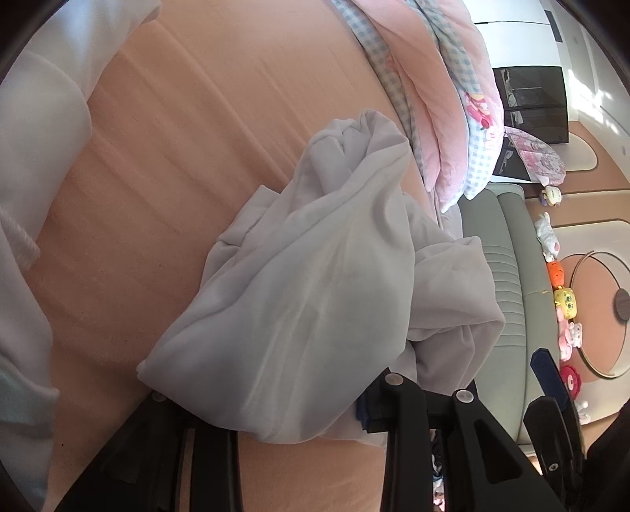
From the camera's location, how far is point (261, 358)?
0.06 meters

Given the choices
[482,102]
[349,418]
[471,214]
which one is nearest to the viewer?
[349,418]

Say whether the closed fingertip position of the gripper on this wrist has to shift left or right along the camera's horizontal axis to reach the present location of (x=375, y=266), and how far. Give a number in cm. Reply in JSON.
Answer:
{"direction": "right", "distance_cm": 2.0}

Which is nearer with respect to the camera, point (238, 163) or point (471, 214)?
point (238, 163)

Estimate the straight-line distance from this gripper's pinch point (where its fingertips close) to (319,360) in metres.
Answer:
0.06

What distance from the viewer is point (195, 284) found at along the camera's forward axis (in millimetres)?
79

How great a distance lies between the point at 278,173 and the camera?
0.12m

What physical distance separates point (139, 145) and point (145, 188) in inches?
0.69

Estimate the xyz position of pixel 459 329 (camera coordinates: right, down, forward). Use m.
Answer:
(0.095, 0.039, 0.131)

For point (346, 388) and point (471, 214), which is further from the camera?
point (471, 214)

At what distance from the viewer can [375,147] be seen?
0.262 feet

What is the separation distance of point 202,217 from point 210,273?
22 mm

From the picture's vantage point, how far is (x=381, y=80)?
1.566 feet

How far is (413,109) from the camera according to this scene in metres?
0.49

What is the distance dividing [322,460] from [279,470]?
1.63 inches

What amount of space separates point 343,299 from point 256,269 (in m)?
0.03

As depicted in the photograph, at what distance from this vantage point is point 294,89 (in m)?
0.15

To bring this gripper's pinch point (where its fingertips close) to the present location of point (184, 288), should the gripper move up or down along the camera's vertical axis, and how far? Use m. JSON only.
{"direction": "up", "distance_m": 0.028}

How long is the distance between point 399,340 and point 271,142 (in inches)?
4.63

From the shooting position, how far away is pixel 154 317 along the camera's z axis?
6.5 centimetres

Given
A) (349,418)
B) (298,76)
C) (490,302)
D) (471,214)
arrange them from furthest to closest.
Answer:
(471,214) > (298,76) > (490,302) > (349,418)

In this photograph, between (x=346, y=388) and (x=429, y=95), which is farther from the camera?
(x=429, y=95)

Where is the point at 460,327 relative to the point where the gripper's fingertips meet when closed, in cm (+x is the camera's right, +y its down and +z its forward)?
(9.6, 0.3, 0.1)

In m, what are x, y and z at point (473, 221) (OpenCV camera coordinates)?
(0.903, -0.262, 1.121)

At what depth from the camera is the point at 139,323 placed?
60 millimetres

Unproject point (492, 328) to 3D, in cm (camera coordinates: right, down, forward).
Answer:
(11.8, 3.9, 12.2)

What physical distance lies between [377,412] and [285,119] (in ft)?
0.54
